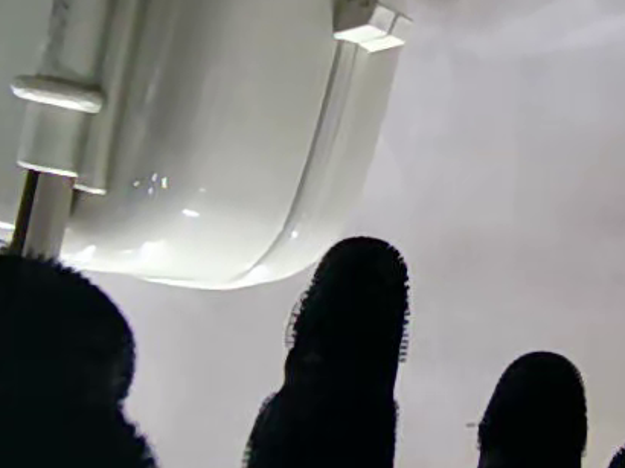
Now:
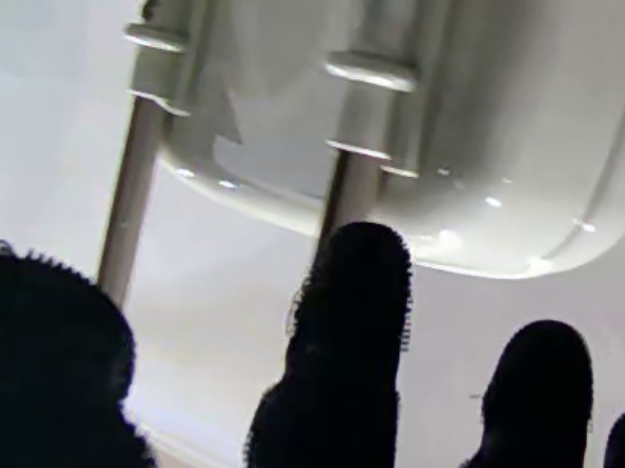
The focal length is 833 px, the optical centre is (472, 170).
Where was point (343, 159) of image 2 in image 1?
[33, 179]
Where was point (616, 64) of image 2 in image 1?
[302, 87]
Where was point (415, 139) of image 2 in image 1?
[102, 158]
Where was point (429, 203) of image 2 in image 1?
[122, 218]
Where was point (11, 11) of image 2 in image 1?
out of view
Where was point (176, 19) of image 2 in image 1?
out of view
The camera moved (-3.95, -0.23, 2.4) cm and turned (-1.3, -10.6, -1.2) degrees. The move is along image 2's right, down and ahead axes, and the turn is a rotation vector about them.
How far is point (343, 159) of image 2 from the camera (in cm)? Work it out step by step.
Same point in image 1: (33, 179)
Lens distortion: small
Without the rotation = (33, 179) rotated by (1.3, 10.6, 1.2) degrees = (214, 153)
Parallax in x = 214 - 343 = -129 px
Pixels from centre = 214 - 472 = -258 px
Depth = (focal length · move right - pixels from centre · move ahead) / parallax = (833 · (-3.95) - (-258) · 2.4) / (-129) = (-3290.35 - (-619.2)) / (-129) = -2671.15 / (-129) = 20.7 cm
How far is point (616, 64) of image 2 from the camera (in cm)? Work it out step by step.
Same point in image 1: (302, 87)
Lens distortion: small
Without the rotation = (302, 87) rotated by (1.3, 10.6, 1.2) degrees = (460, 68)
Parallax in x = 460 - 616 = -156 px
Pixels from centre = 460 - 472 = -12 px
Depth = (focal length · move right - pixels from centre · move ahead) / parallax = (833 · (-3.95) - (-12) · 2.4) / (-156) = (-3290.35 - (-28.8)) / (-156) = -3261.55 / (-156) = 20.9 cm
